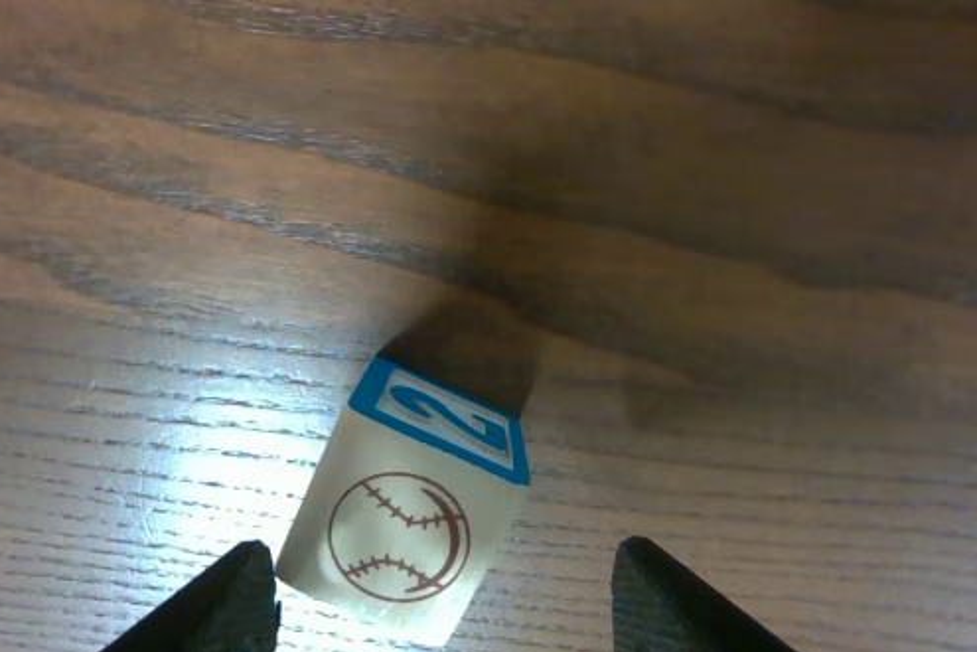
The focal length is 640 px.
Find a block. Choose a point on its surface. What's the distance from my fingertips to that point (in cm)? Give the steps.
Where the fingertips would meet: pixel (434, 588), depth ≈ 9.5 cm
Block: pixel (413, 500), depth ≈ 9.0 cm
Ahead = object depth - fingertip depth = 9.0 - 9.5 = -0.5 cm
Right of the fingertips ≈ -0.3 cm
Down from the fingertips ≈ -1.4 cm
Total distance = √(ahead² + right² + down²) = √((-0.5)² + (-0.3)² + (-1.4)²) = 1.5 cm
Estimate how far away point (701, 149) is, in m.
0.106
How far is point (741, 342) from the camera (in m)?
0.113
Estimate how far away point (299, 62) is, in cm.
10.7
